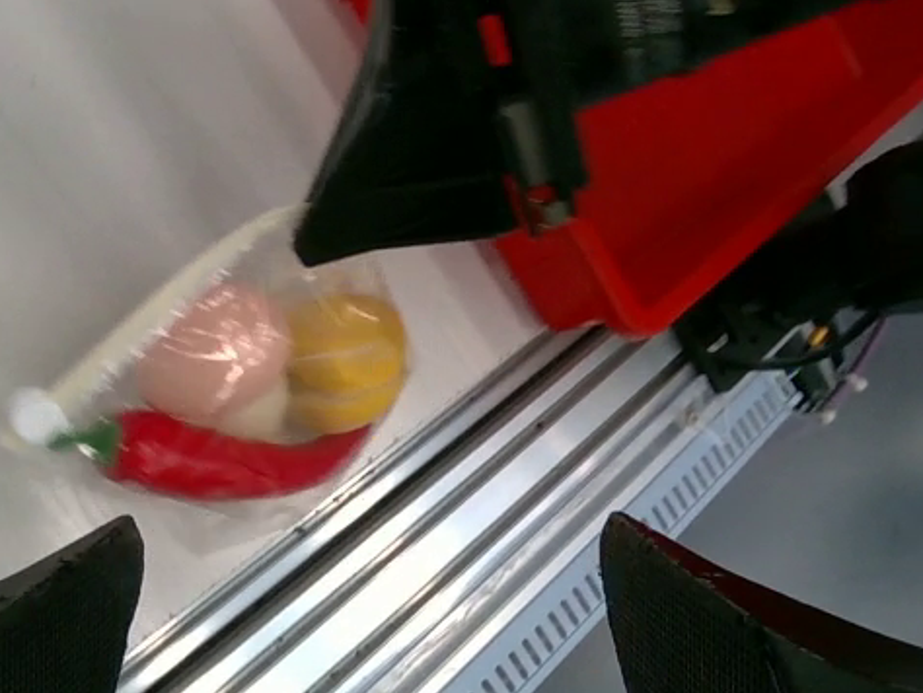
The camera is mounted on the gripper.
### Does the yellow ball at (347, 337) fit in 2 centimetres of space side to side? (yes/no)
No.

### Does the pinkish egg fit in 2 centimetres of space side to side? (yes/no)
No.

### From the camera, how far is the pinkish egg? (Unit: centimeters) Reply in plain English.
It's roughly 27.1 centimetres from the lens.

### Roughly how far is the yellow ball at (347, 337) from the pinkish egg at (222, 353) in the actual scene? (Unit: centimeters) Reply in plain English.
Around 4.9 centimetres, point to point.

